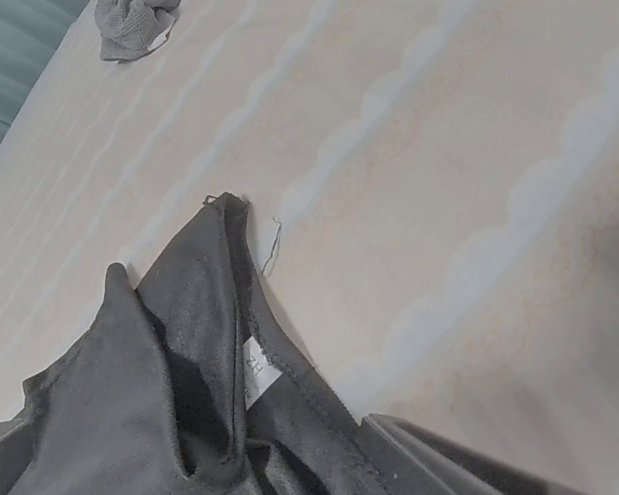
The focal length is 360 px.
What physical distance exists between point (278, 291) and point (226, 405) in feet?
0.165

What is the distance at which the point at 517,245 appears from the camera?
110 mm

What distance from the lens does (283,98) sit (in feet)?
0.617

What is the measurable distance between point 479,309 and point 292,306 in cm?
6.8

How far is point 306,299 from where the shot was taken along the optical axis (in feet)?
0.471

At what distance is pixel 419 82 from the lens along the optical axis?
0.483ft

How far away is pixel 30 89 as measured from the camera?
45.62 inches

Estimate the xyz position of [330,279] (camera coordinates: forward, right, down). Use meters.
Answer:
(0.141, 0.008, 0.012)

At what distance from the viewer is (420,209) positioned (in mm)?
131

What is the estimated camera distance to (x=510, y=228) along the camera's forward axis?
0.113 m

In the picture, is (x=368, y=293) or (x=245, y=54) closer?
(x=368, y=293)

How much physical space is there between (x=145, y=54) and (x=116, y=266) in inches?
10.01

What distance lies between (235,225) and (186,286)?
36 millimetres

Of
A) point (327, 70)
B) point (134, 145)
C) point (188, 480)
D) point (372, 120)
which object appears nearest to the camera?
point (188, 480)

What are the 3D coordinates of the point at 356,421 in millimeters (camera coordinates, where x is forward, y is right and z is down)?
(117, 18, 56)

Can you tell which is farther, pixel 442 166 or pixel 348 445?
pixel 442 166

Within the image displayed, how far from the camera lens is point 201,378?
0.134 m

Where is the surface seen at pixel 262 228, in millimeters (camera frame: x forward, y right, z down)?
(167, -21, -9)

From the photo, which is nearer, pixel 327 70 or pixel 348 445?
pixel 348 445

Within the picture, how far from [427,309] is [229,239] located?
0.289ft

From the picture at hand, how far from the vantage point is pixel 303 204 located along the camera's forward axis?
0.159 meters

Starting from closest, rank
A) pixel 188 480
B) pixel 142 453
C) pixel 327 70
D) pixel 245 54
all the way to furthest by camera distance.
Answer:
pixel 188 480 < pixel 142 453 < pixel 327 70 < pixel 245 54

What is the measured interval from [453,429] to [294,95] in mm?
163
